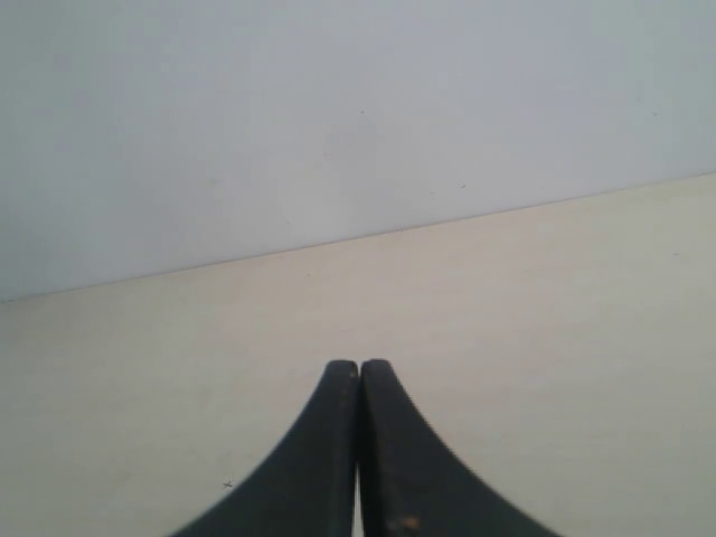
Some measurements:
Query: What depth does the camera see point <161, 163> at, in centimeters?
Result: Around 62.9 cm
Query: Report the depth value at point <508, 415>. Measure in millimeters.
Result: Around 367 mm
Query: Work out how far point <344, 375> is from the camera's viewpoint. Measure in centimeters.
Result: Around 10.7 cm
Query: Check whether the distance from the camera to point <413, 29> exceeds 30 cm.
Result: Yep
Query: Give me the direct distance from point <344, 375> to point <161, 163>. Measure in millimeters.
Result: Around 579 mm
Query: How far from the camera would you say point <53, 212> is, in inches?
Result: Around 27.5 in
